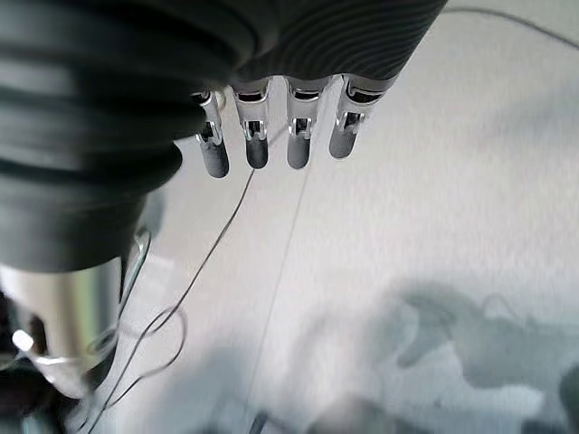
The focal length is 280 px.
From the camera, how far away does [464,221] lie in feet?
1.342

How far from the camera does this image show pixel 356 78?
87mm

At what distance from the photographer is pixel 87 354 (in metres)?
0.068

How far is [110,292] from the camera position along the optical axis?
65mm

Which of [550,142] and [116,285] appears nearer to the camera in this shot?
[116,285]

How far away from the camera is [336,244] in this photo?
515 mm

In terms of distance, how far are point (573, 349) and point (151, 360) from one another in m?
0.799

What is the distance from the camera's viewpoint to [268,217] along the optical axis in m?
0.635

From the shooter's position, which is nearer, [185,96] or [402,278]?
[185,96]

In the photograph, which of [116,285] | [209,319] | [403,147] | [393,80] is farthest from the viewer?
[209,319]

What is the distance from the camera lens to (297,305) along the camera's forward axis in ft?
1.721

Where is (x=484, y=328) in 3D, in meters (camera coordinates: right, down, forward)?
(0.263, 0.123, 0.359)

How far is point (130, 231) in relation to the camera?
2.48 inches

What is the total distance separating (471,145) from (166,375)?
0.774m

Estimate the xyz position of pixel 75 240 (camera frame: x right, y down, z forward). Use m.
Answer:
(-0.033, 0.002, 0.047)

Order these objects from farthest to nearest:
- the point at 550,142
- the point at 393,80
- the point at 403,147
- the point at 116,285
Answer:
the point at 403,147
the point at 550,142
the point at 393,80
the point at 116,285

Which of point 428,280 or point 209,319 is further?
point 209,319

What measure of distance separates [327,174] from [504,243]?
0.310m

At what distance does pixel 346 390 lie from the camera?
17.00 inches

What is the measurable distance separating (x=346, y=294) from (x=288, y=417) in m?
0.224

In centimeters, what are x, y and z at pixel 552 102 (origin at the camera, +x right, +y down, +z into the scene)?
(38.5, -17.8, 39.1)

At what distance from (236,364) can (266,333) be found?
0.094 meters

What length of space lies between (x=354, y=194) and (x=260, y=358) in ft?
1.159
